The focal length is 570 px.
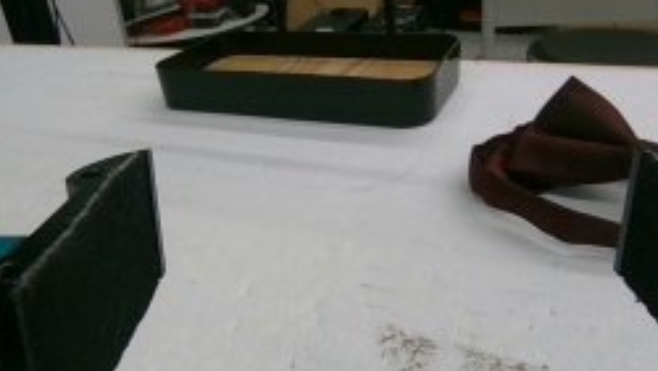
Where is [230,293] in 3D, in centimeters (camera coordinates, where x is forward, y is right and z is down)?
(21.8, -3.7, 4.0)

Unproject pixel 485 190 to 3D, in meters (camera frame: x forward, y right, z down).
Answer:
(0.251, 0.069, 0.002)

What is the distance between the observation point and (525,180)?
0.261 m

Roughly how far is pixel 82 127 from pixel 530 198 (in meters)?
0.295

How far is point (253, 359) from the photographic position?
18.8 cm

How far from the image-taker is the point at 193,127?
0.367m

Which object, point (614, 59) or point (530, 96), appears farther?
point (614, 59)

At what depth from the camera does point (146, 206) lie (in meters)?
0.095

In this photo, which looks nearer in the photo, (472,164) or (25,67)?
(472,164)

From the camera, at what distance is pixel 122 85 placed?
1.510 ft

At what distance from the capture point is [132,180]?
0.090 metres

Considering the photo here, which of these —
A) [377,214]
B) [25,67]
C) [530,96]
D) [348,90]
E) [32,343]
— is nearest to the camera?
[32,343]

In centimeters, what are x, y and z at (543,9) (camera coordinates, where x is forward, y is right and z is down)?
(177.6, 67.7, -55.7)

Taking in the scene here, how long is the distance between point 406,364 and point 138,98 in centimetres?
32.5

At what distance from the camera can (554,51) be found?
1119mm

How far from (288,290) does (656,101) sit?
25.5 centimetres

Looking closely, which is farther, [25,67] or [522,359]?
[25,67]

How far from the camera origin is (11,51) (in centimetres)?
61.6

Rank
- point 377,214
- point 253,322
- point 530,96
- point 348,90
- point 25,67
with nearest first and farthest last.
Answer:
point 253,322, point 377,214, point 348,90, point 530,96, point 25,67

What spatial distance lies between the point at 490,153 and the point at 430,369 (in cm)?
13.0

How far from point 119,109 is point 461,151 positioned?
0.249 metres

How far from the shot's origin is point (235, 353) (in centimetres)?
19.1

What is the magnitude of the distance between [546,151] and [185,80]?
237 mm
